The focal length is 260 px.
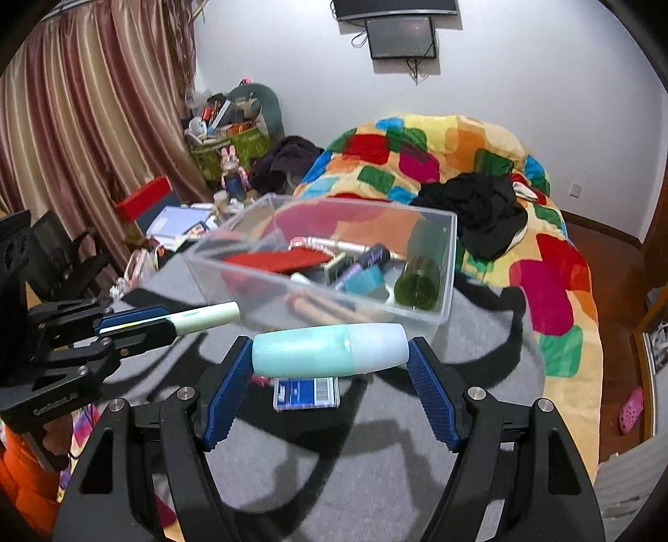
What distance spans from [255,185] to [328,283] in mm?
904

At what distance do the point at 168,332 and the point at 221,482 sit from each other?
0.12 m

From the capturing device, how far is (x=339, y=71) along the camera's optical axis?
129.8 centimetres

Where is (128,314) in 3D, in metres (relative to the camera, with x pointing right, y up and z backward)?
(-0.135, -0.026, -0.135)

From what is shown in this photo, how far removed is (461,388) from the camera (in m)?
0.07

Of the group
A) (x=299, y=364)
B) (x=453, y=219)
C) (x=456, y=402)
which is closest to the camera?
(x=456, y=402)

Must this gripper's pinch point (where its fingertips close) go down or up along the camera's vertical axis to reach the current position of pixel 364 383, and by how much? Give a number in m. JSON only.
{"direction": "down", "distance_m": 0.051}

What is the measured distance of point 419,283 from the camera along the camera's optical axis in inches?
8.37

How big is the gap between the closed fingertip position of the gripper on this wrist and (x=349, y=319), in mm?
64

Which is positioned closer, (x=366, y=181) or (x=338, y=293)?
(x=338, y=293)

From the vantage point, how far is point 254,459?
0.491 feet

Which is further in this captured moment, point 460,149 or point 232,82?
point 232,82

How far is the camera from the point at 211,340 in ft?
0.81

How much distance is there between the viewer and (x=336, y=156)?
79.2 cm

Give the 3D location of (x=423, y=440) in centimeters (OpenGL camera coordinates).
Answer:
(7.0, -12.0, -15.2)

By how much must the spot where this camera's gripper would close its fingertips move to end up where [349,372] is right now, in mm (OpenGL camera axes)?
(8, -5, 22)

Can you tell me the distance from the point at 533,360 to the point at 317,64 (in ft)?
6.24

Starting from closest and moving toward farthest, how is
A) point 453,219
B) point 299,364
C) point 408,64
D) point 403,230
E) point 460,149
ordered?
point 299,364 → point 453,219 → point 403,230 → point 460,149 → point 408,64

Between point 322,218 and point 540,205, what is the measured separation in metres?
0.66

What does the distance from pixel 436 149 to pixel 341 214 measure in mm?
617

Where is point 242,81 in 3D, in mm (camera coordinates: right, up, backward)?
(-679, 1551, -1524)

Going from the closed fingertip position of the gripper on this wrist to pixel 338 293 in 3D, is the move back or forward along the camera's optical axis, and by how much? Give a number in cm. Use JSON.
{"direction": "forward", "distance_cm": 4.9}

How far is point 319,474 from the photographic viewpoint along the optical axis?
14.1cm

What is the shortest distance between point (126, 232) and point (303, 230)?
1.18m

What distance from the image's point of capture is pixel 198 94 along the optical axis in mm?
1531

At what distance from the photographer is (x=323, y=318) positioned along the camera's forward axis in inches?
8.09

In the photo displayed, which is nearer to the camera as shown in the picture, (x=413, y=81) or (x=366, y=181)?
(x=366, y=181)
